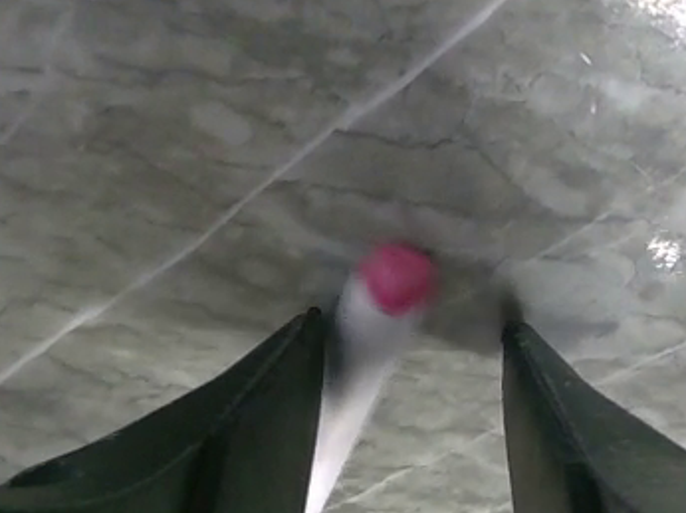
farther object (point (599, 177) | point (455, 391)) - point (455, 391)
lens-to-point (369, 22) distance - 11 cm
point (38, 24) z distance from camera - 12 cm
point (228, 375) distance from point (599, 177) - 7 cm
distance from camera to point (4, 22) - 12 cm
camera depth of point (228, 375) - 11 cm
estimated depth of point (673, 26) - 11 cm
